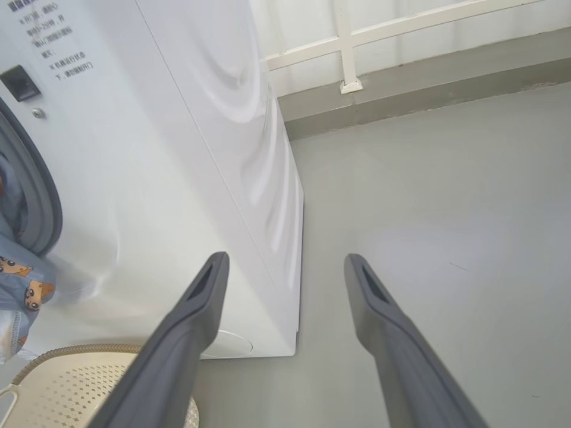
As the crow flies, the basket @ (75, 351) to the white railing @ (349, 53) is 93.4 centimeters.
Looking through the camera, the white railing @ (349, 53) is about 84.1 centimeters away.
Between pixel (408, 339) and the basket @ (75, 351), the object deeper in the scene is the basket @ (75, 351).
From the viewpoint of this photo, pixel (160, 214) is 24.1 centimeters away.
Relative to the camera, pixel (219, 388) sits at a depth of 43.3 centimeters.
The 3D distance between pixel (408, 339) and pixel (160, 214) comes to 21.9 centimeters.
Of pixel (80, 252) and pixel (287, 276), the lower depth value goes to pixel (80, 252).
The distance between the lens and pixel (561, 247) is 45.0 centimeters.
